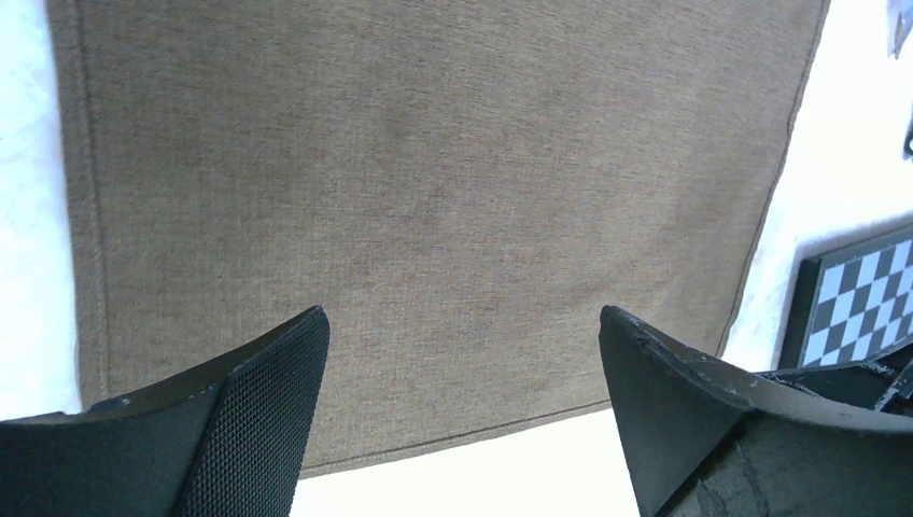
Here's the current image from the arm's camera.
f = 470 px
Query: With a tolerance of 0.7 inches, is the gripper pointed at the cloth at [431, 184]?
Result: no
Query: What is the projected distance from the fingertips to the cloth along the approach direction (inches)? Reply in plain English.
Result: 4.3 inches ahead.
